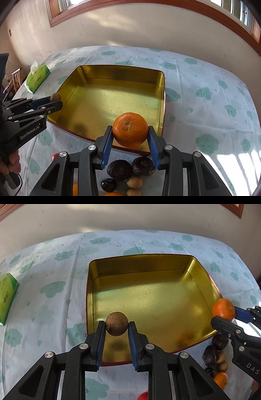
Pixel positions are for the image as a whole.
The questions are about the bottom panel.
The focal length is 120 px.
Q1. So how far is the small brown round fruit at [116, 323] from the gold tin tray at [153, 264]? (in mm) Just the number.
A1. 169

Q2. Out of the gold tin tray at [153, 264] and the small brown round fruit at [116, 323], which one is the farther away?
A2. gold tin tray

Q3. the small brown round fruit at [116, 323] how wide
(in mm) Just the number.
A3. 23

